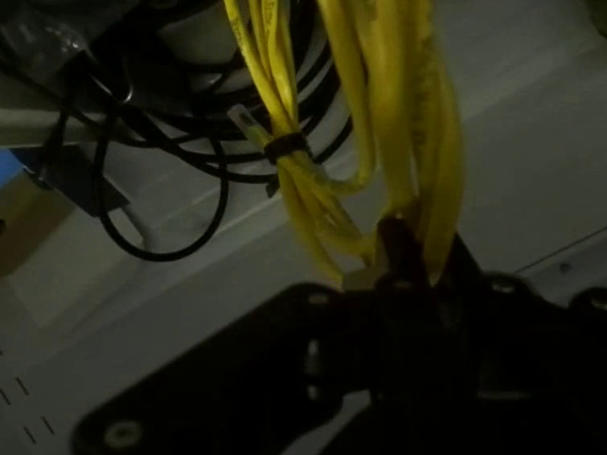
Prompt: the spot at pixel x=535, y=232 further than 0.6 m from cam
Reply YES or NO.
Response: NO.

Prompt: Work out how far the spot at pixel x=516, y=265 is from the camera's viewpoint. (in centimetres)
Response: Roughly 44.9 cm.

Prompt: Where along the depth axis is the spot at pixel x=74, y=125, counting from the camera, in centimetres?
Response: Roughly 33.6 cm.

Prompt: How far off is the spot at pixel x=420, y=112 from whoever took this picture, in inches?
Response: Roughly 5.6 in.

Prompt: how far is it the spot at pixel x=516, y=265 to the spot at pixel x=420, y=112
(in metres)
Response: Roughly 0.340 m.

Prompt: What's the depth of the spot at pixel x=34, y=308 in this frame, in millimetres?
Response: Roughly 488 mm.

